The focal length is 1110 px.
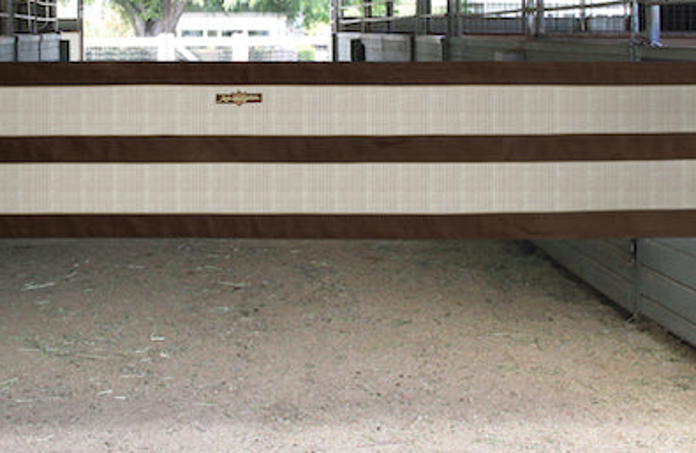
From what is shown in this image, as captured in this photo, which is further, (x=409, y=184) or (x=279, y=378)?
(x=279, y=378)

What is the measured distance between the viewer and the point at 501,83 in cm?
387

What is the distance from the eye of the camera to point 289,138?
3.82 meters

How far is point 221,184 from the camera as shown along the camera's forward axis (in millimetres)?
3798

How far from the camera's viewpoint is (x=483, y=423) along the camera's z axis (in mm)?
4150

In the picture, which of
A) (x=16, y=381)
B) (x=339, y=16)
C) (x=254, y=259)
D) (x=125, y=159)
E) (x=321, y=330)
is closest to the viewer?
(x=125, y=159)

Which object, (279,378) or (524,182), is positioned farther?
(279,378)

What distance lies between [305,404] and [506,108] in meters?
1.36

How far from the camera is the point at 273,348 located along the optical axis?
16.5 feet

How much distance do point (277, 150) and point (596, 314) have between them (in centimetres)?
256

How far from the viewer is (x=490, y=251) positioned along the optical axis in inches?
290

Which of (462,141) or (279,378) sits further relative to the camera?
(279,378)

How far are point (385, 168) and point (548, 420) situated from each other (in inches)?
44.8

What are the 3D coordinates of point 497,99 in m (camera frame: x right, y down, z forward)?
(0.51, -0.44, 3.88)

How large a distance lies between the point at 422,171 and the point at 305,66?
54 centimetres

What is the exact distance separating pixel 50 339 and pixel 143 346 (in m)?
0.46

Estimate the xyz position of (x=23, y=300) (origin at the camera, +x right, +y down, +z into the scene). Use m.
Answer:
(-1.72, 0.40, 5.82)

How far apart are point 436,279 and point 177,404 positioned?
2.54 m

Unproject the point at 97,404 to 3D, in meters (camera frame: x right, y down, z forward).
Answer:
(-0.96, 0.68, 4.24)

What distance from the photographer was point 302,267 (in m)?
6.69

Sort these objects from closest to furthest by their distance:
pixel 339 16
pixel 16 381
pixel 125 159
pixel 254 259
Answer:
pixel 125 159 < pixel 16 381 < pixel 254 259 < pixel 339 16

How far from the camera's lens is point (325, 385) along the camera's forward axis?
4.54 meters

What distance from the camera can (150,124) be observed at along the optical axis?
12.4 feet
